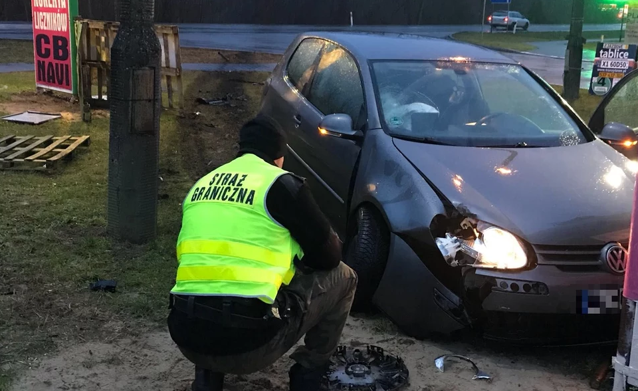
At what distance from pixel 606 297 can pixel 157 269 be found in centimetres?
282

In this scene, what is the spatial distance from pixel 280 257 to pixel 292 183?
294 mm

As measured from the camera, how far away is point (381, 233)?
13.7 feet

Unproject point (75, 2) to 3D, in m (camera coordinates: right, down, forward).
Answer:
(-3.45, -2.74, 10.26)

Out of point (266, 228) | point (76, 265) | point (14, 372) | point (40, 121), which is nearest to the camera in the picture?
point (266, 228)

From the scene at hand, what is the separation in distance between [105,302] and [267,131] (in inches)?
75.9

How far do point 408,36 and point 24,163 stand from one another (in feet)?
13.0

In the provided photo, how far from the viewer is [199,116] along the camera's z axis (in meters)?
10.5

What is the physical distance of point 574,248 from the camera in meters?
3.63

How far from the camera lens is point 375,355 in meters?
3.77

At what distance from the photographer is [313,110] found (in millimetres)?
5491

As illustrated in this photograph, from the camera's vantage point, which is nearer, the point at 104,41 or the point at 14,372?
the point at 14,372

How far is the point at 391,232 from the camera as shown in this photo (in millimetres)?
4014

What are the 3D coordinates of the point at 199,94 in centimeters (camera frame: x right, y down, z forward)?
(-207, -174, 1251)

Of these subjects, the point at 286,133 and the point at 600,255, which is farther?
the point at 286,133

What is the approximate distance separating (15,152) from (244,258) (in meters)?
5.66

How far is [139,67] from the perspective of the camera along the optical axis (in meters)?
4.92

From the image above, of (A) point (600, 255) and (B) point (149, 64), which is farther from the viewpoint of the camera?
(B) point (149, 64)

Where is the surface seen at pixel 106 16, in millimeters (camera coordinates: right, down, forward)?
(-9877, -8332, 33681)

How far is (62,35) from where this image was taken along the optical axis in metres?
10.4

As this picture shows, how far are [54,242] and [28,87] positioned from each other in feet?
26.5

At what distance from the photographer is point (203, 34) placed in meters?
28.8

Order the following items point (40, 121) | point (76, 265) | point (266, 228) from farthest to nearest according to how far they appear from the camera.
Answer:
point (40, 121)
point (76, 265)
point (266, 228)
